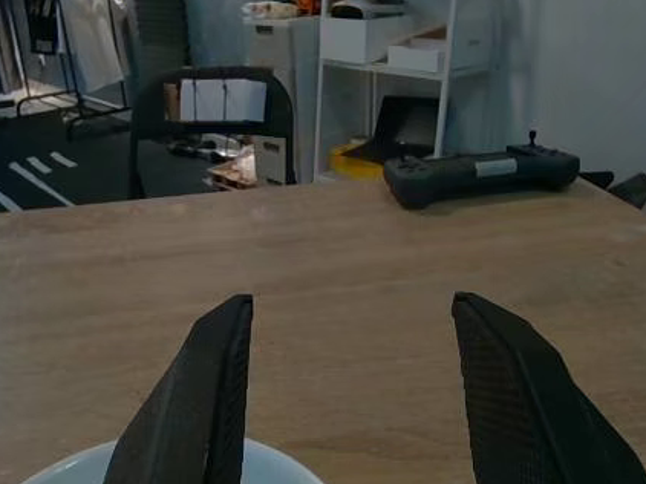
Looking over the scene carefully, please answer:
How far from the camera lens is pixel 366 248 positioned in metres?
0.559

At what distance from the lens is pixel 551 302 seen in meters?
0.462

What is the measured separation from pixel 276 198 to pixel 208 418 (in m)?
0.611

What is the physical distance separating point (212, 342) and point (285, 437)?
0.878ft

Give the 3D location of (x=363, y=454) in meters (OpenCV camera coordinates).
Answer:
(0.021, 0.110, 0.324)

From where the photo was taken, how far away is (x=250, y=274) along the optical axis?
1.701 feet

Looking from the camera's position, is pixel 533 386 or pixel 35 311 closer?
pixel 533 386

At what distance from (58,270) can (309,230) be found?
232mm

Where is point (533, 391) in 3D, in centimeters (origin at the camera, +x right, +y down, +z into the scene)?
(2.6, 1.9, 7.9)

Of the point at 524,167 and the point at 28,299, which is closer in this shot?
the point at 28,299

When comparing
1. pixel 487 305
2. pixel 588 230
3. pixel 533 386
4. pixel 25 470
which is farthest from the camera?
pixel 588 230

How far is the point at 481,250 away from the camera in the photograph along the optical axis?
549 mm

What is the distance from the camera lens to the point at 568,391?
80 millimetres

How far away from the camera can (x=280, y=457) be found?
25.3 centimetres

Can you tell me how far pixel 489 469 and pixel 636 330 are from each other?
38.1 cm

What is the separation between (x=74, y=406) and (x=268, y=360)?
12.3cm

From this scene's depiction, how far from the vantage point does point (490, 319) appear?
3.80 inches

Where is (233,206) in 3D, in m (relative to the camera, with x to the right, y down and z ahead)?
(-0.096, -0.039, 0.663)

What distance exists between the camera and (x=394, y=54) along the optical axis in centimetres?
171.2

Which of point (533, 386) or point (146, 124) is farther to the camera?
point (146, 124)

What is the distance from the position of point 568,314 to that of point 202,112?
1059mm

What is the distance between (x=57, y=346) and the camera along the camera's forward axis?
0.427m

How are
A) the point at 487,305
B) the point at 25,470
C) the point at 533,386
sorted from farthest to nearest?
the point at 25,470 > the point at 487,305 > the point at 533,386
